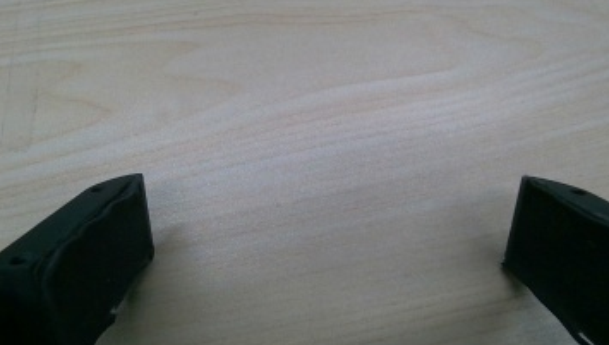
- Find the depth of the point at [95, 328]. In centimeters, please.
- 7.2 cm
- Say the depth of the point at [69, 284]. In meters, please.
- 0.065 m
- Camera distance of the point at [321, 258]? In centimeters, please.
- 12.7 cm
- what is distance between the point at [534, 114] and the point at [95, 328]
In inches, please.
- 6.7 in
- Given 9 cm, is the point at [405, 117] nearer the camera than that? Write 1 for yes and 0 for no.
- 0
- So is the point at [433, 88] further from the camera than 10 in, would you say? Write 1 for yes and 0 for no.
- 0
